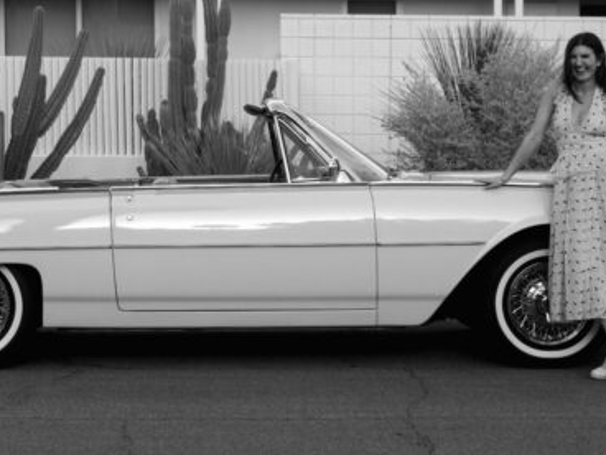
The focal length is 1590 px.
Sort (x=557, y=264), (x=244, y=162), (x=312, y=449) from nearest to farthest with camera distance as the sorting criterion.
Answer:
(x=312, y=449) < (x=557, y=264) < (x=244, y=162)

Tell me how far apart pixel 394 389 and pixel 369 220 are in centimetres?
93

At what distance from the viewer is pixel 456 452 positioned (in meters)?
6.68

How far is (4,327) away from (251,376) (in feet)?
4.42

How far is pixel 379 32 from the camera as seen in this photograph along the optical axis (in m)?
17.3

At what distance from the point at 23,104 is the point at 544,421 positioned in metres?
8.49

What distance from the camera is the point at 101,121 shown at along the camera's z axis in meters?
17.7

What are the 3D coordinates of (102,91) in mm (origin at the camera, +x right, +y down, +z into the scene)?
(-2228, -1511, 17642)

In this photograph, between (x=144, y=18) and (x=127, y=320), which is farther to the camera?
(x=144, y=18)

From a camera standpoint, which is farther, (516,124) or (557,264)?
(516,124)

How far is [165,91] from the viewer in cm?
1777

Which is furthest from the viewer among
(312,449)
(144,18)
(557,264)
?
(144,18)

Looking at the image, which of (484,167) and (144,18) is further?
(144,18)

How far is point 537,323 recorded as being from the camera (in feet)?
28.3

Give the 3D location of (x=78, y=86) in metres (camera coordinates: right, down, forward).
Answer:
(-2.51, -1.57, 17.71)

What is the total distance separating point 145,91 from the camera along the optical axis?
17689mm

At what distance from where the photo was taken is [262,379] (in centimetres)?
836

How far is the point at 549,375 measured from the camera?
8465 millimetres

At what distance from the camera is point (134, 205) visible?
8.40 metres

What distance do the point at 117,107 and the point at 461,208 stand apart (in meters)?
9.76

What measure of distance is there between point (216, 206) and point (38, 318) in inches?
44.6

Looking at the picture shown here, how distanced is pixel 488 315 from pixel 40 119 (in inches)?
287

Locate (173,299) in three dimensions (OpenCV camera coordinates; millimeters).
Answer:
(-680, 375, 8398)
